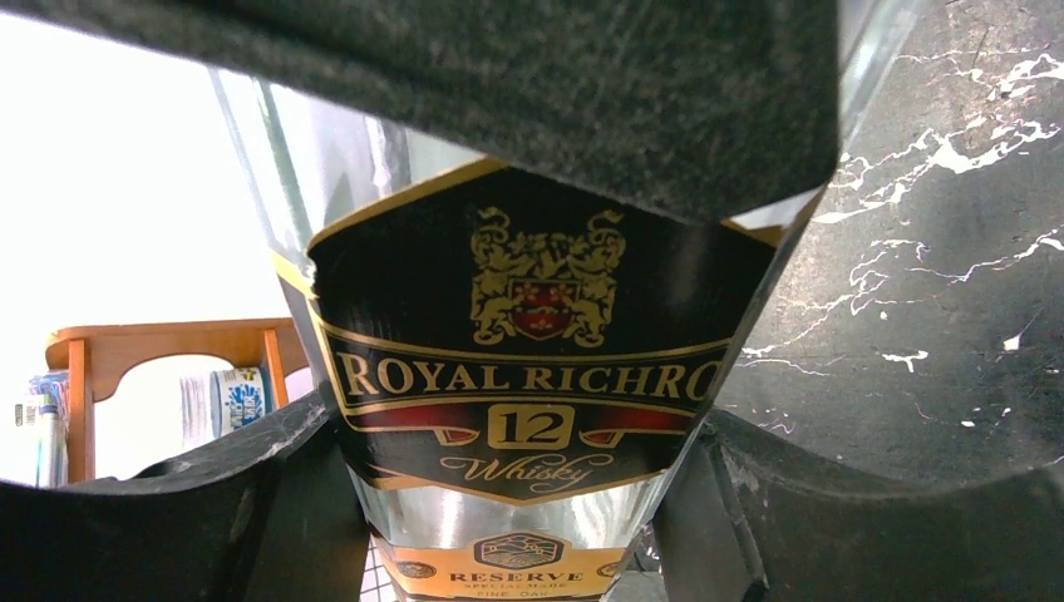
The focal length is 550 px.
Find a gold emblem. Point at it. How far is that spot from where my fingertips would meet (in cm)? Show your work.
Where the fingertips would meet: pixel (513, 371), depth ≈ 14.9 cm
Gold emblem: pixel (545, 285), depth ≈ 6.0 cm
Forward = object depth - fingertip depth = 6.0 - 14.9 = -8.9 cm
Right of the fingertips ≈ 0.5 cm
Down from the fingertips ≈ -2.0 cm
Total distance = √(forward² + right² + down²) = √((-8.9)² + 0.5² + (-2.0)²) = 9.1 cm
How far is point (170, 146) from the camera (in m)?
0.601
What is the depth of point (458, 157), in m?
0.051
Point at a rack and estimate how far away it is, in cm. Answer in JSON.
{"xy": [98, 351], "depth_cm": 41.2}
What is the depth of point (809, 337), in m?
0.256
